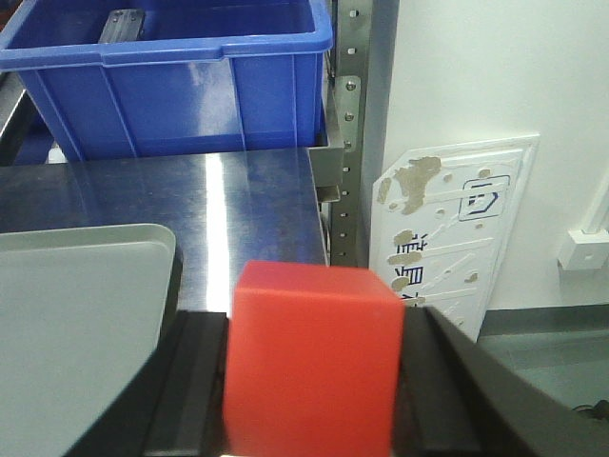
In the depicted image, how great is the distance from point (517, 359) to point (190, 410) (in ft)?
4.71

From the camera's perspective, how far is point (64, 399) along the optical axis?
34.1cm

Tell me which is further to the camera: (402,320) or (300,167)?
(300,167)

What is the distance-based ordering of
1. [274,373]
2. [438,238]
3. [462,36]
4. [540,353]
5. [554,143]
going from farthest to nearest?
[540,353] > [438,238] > [554,143] > [462,36] > [274,373]

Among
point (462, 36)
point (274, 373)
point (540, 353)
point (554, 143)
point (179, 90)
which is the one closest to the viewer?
point (274, 373)

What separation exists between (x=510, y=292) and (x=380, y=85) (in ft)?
2.26

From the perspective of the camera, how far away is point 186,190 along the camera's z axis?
1.717ft

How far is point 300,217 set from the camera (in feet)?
1.57

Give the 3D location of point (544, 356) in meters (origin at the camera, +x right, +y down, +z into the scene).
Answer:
(0.668, 0.403, 1.324)

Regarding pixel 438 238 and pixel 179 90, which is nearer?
pixel 179 90

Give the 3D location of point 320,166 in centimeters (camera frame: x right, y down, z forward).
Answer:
(2.0, -6.2, 62.2)

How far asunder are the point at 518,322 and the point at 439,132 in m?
0.72

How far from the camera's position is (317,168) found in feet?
2.05

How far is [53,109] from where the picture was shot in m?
0.52

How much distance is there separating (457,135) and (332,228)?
0.922 ft

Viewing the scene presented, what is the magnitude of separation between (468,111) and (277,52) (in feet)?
1.52

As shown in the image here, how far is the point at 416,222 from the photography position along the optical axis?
959 mm

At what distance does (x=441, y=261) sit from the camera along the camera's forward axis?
3.422 ft

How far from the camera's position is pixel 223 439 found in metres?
0.09

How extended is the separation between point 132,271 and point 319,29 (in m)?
0.31

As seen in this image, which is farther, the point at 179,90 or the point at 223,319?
the point at 179,90

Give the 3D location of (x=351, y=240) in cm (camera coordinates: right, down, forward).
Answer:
(8.8, 5.3, 89.7)

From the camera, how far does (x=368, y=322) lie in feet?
0.29
